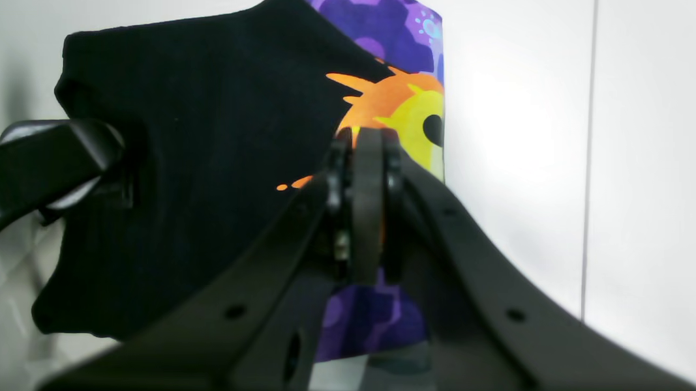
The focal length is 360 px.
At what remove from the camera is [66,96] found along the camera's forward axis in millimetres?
291

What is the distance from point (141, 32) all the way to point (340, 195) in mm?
259

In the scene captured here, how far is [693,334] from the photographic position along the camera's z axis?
145 millimetres

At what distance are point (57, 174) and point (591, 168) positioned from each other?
11.42 inches

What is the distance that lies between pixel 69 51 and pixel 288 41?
197 millimetres

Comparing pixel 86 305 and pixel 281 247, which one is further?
pixel 86 305

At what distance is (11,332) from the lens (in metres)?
0.301

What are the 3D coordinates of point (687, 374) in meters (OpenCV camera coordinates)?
(0.147, 0.078, 0.144)

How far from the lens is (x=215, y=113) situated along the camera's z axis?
238 mm

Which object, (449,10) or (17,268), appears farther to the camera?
(17,268)

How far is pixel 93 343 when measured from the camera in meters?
0.268

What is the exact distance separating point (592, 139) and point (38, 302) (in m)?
0.388

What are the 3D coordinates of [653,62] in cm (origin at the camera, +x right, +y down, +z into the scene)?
(14.5, -6.3, 15.6)

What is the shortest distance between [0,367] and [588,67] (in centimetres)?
46.3

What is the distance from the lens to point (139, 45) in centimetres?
26.8

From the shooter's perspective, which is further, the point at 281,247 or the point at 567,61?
the point at 567,61

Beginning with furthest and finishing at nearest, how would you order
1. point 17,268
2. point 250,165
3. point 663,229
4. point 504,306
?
point 17,268
point 250,165
point 663,229
point 504,306

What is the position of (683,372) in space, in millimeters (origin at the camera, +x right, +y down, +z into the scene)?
(146, 77, 145)

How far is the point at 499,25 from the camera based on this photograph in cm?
18.3

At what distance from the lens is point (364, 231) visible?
92mm

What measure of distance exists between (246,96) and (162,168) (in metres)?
0.081

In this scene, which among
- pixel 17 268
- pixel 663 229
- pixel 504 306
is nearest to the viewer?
pixel 504 306

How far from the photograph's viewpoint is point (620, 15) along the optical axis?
0.533 ft
